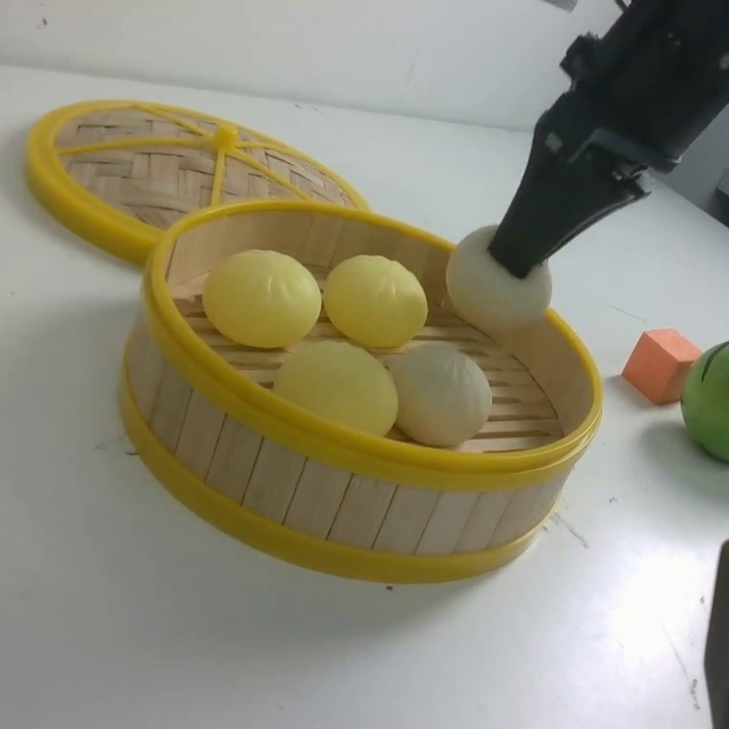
**Question:** Find the basket and give the pixel.
**Answer:** x=325, y=506

